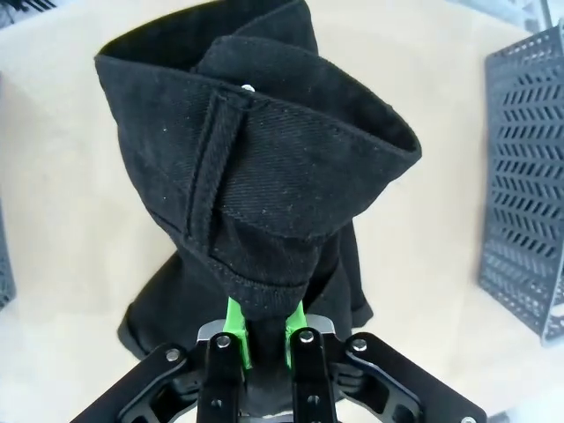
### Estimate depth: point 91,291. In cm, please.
29 cm

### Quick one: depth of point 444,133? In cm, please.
29 cm

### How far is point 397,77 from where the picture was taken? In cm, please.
28 cm

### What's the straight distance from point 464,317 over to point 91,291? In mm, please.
429 mm

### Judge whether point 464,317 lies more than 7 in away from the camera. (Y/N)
Y

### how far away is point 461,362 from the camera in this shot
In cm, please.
35 cm

